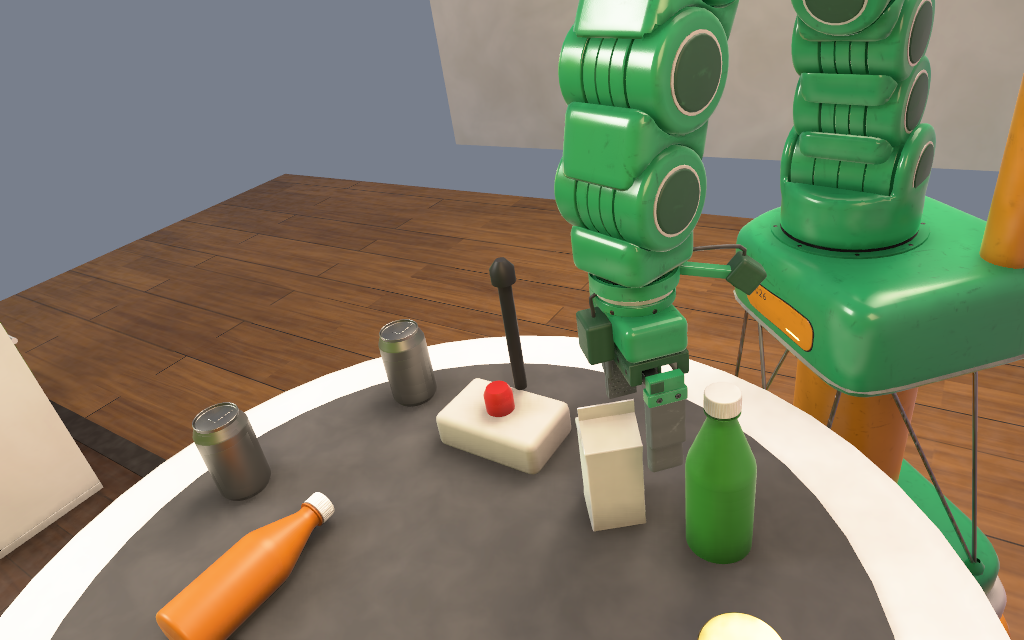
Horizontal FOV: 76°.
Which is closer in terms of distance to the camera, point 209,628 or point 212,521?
point 209,628

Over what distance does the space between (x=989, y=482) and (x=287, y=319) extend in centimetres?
243.1

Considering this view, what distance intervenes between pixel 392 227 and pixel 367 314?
92.2 cm

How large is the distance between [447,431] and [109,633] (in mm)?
381

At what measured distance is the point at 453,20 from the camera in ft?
13.847

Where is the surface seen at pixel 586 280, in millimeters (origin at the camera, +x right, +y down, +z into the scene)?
(305, -162, 2703)

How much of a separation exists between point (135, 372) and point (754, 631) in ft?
8.767

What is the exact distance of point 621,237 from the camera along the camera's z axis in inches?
18.35

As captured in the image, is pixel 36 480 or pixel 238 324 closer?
pixel 36 480

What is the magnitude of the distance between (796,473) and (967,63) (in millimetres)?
3092

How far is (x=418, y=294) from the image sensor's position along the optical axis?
2.804 metres

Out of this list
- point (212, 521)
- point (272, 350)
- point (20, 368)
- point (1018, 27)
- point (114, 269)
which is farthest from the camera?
point (114, 269)

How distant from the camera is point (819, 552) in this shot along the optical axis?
0.599 metres

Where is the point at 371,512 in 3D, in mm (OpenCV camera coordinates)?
(-153, 209, 718)

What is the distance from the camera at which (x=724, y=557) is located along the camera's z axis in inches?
23.51

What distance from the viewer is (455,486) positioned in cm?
73.4

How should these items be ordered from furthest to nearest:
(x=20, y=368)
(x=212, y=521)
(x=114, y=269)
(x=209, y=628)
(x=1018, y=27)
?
(x=114, y=269), (x=1018, y=27), (x=20, y=368), (x=212, y=521), (x=209, y=628)

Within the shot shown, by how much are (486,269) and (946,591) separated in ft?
8.045

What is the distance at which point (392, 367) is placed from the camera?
83.8cm

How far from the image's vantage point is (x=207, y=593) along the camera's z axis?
1.937 ft

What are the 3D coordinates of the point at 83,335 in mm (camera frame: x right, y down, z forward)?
(-1889, 68, 2914)

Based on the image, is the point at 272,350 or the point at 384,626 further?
the point at 272,350

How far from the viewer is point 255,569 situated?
61.7 centimetres
